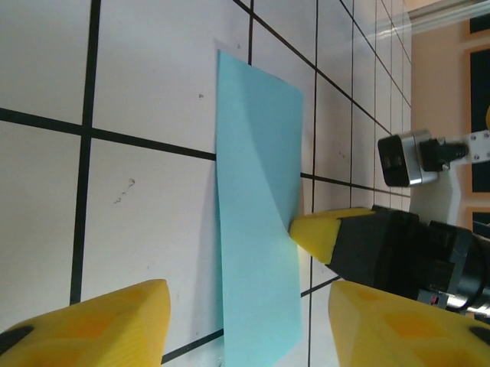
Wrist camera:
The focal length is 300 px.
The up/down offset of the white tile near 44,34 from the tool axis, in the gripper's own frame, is 7.3 cm up.
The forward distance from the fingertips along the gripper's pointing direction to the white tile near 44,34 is 4.7 cm.
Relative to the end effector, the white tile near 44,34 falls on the left.
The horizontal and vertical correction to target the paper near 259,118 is 0.8 cm to the right and 2.2 cm up.
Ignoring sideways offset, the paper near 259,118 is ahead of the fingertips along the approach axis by 13.5 cm.
